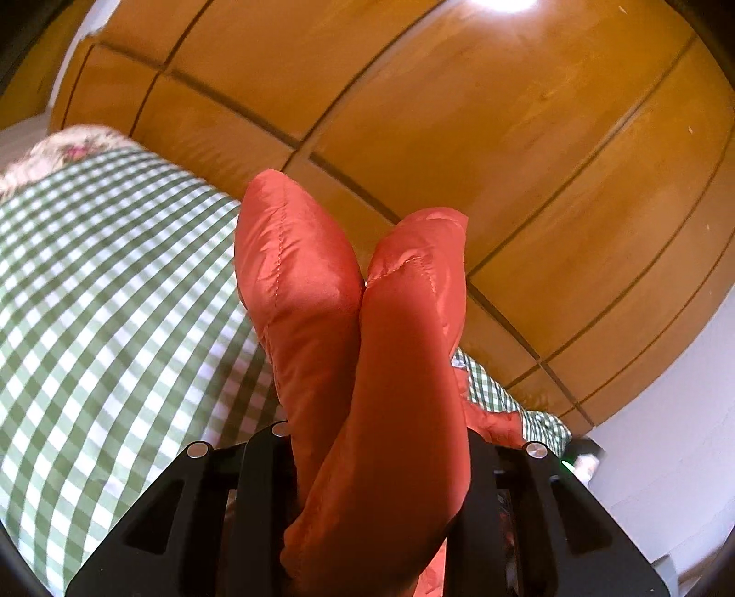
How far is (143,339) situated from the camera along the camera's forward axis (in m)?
0.205

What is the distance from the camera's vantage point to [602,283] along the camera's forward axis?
0.516 meters

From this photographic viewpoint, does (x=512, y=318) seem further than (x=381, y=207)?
Yes

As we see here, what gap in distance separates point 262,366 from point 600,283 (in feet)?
2.437

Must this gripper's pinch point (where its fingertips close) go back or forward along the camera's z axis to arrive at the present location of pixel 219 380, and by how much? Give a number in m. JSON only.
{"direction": "forward", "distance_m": 0.115}

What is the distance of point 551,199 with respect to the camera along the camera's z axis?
42.6cm

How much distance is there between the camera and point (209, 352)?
25.7 centimetres

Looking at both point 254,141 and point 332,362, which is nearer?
point 332,362

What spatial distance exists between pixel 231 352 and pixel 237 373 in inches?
1.04

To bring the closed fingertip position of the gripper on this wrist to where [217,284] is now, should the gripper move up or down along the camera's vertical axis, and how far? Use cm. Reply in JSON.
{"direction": "up", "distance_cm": 6.6}

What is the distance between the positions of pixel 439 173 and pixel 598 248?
0.418m

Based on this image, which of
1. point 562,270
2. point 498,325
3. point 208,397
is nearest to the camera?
point 208,397

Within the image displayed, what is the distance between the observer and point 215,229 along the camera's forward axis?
36.3 centimetres

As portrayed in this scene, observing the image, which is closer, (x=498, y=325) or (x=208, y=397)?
(x=208, y=397)

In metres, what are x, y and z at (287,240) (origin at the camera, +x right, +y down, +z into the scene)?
(-0.027, -0.024, 0.094)

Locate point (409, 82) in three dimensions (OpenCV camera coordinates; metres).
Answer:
(0.068, -0.360, 0.336)

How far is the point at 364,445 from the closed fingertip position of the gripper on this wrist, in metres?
0.072

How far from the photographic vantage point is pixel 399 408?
0.063 meters

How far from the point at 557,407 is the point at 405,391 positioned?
3.506 feet

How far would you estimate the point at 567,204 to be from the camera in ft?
1.402

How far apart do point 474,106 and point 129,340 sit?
0.563 metres

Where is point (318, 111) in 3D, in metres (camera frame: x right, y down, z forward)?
(-0.077, -0.322, 0.370)

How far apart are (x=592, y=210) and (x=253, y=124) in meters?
0.682

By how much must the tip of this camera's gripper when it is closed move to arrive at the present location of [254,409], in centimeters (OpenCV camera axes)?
(-11.1, 6.5, 12.2)

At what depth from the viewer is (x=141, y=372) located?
188 mm

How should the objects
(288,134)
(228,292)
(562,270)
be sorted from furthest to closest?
(562,270), (288,134), (228,292)

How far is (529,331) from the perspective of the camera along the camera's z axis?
0.613m
